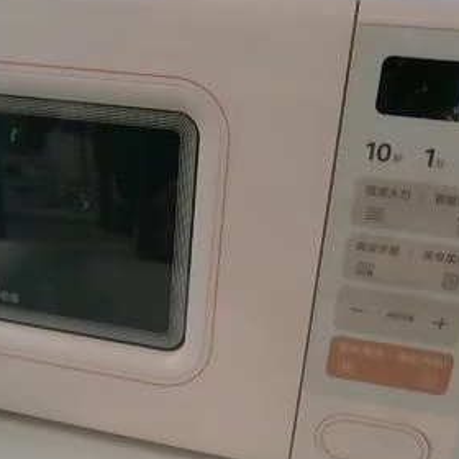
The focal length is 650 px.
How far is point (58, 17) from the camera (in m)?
0.28
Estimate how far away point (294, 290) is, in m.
0.31
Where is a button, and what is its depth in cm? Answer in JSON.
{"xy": [376, 445], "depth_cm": 33.0}
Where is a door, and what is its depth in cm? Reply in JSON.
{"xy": [4, 207], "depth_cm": 33.5}
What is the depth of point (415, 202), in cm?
28.2
